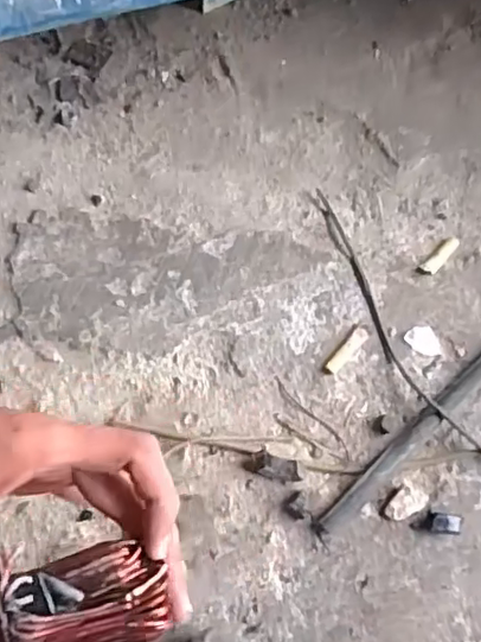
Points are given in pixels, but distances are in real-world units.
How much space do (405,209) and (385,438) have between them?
18.7cm

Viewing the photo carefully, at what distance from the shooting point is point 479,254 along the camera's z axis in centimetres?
53.6

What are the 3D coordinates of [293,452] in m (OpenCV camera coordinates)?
(0.038, 0.095, 0.482)

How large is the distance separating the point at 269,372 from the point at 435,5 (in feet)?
1.19

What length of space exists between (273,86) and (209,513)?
35.2cm

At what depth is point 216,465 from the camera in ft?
1.55

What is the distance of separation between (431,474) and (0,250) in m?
0.36

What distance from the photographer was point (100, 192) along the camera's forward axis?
0.54 metres

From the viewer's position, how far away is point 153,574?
0.889 feet

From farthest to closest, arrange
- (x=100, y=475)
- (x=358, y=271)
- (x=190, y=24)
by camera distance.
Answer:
(x=190, y=24)
(x=358, y=271)
(x=100, y=475)

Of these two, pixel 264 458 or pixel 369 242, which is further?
pixel 369 242

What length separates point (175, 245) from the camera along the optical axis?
0.52 metres

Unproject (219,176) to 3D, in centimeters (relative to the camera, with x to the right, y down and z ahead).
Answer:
(-1.7, -11.8, 55.1)

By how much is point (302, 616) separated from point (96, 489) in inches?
8.75

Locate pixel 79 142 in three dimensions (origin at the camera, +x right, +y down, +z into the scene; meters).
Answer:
(-0.133, -0.147, 0.558)

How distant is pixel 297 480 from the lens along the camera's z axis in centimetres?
46.6

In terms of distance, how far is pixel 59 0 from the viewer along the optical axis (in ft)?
1.45

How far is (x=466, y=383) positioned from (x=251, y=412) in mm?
157

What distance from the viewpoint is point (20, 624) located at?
24.6 centimetres

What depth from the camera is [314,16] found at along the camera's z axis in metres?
0.59

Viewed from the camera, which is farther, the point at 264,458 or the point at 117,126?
the point at 117,126

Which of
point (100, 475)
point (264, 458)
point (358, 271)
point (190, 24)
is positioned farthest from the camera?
point (190, 24)

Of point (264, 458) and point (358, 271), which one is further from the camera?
point (358, 271)
